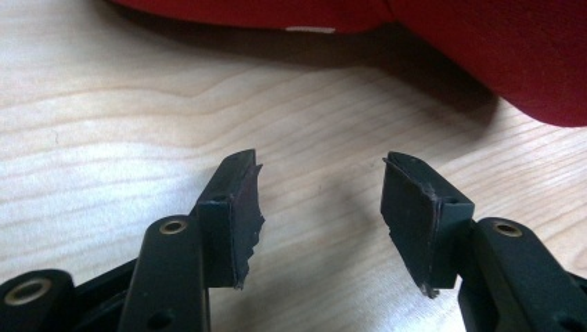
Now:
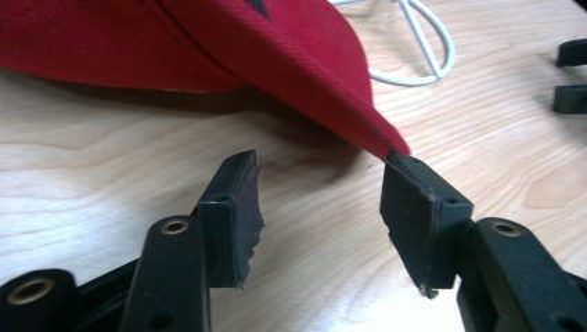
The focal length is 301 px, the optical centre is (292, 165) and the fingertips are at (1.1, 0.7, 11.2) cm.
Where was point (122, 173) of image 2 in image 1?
[235, 124]
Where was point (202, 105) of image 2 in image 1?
[313, 56]
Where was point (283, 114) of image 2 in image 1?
[396, 68]
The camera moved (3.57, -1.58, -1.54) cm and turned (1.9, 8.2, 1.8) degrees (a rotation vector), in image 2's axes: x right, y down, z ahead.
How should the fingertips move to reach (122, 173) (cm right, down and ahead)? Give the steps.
In image 1: (235, 124)
Lens distortion: small
Without the rotation = (235, 124) rotated by (-1.9, -8.2, -1.8) degrees = (188, 135)
Parallax in x = 188 − 122 = 66 px
Pixels from centre = 188 − 292 = -104 px
Depth = (focal length × move right − pixels from centre × move ahead) / parallax = (301 × 3.57 − (-104) × (-1.54)) / 66 = (1074.57 − 160.16) / 66 = 914.41 / 66 = 13.9 cm
Right of the camera = (x − centre x) × depth / focal length = (122 − 292) × 13.9 / 301 = -7.9 cm
Down from the camera = (y − centre y) × depth / focal length = (173 − 165) × 13.9 / 301 = 0.4 cm
Offset = (right, down, depth) − fingertips = (-7.9, 0.4, 13.9) − (1.1, 0.7, 11.2) = (-9.0, -0.3, 2.7) cm
Is that point where the fingertips would close? no
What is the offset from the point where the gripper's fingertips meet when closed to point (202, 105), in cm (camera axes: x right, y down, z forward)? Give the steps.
In image 1: (313, 56)
Lens distortion: small
Without the rotation = (313, 56) rotated by (-1.9, -8.2, -1.8) degrees = (267, 67)
Parallax in x = 267 − 202 = 65 px
Pixels from centre = 267 − 292 = -25 px
Depth = (focal length × move right − pixels from centre × move ahead) / parallax = (301 × 3.57 − (-25) × (-1.54)) / 65 = (1074.57 − 38.5) / 65 = 1036.07 / 65 = 15.9 cm
Right of the camera = (x − centre x) × depth / focal length = (202 − 292) × 15.9 / 301 = -4.8 cm
Down from the camera = (y − centre y) × depth / focal length = (105 − 165) × 15.9 / 301 = -3.2 cm
Offset = (right, down, depth) − fingertips = (-4.8, -3.2, 15.9) − (1.1, 0.7, 11.2) = (-5.9, -3.9, 4.7) cm
Is that point where the fingertips would close? no
